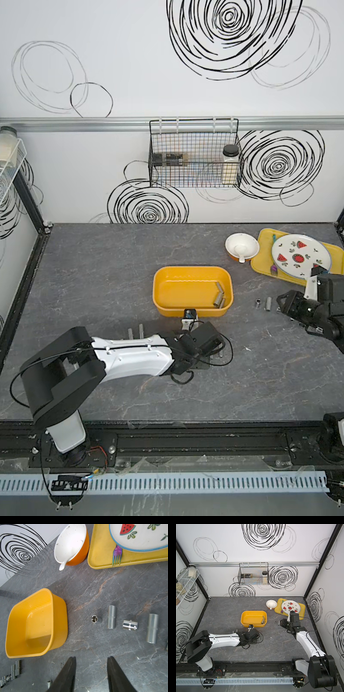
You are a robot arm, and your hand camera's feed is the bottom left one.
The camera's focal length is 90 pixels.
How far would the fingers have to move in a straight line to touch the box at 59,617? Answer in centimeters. 17.4cm
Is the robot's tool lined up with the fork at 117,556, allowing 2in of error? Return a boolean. false
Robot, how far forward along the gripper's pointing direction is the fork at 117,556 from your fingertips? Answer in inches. 7.8in
